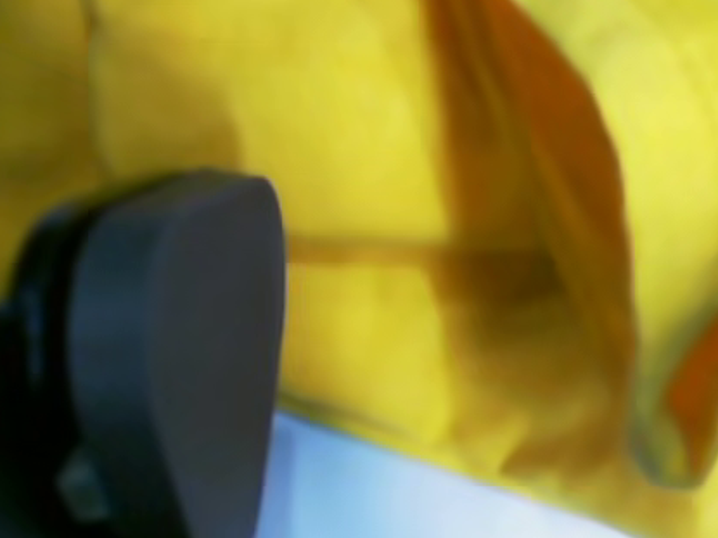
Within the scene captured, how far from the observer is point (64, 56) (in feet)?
0.499

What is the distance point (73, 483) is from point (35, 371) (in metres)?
0.010

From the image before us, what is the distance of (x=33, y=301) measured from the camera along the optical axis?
80 mm

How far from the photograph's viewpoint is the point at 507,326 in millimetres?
168

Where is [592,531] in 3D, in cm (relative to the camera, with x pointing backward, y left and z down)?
(-17.9, -4.6, 5.2)

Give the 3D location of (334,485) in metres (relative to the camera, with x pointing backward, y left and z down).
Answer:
(-0.186, 0.004, 0.042)

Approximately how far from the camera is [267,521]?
18.7 cm

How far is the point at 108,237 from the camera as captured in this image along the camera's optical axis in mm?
81

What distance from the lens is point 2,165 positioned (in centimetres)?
15.5

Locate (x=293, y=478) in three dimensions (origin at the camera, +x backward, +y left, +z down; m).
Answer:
(-0.187, 0.012, 0.041)

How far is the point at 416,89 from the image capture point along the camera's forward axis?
0.149 m

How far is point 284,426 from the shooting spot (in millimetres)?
188

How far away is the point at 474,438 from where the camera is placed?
6.78 inches

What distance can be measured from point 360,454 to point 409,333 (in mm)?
30
